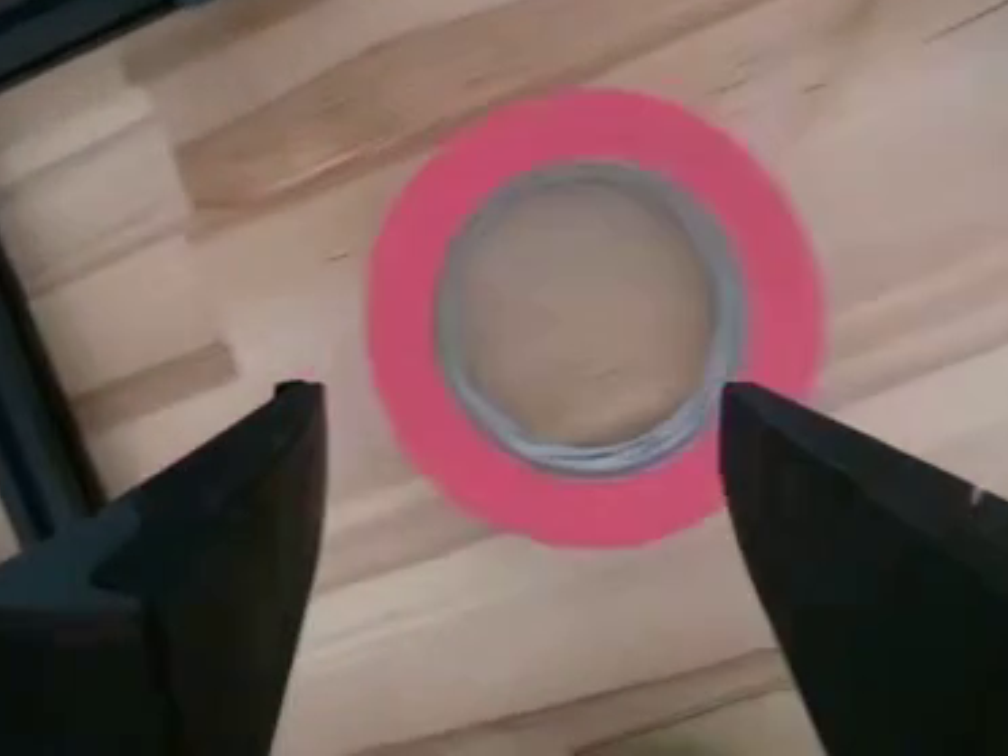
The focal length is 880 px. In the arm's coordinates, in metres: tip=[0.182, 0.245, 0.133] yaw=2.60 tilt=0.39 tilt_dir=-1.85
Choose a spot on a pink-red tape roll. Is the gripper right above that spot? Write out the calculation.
Pink-red tape roll: at (594, 312)
Spot straight below the gripper: (543, 358)
Error right in the picture: about 0.014 m
Error up in the picture: about 0.013 m
Picture right, in the arm's axes = (cos(yaw), sin(yaw)) = (cos(2.60), sin(2.60)) = (-0.857, 0.516)
Picture up, in the arm's axes = (-sin(yaw), cos(yaw)) = (-0.516, -0.857)
Move = error right * picture right + error up * picture up = 0.014 * (-0.857, 0.516) + 0.013 * (-0.516, -0.857) = (-0.019, -0.004) m
New position = tip + move = (0.182, 0.245) + (-0.019, -0.004) = (0.163, 0.241) m
Length of the move = sqrt((-0.019)^2 + (-0.004)^2) = 0.019 m
Lined up (within 0.02 m)? 0.019 < 0.02, so yes
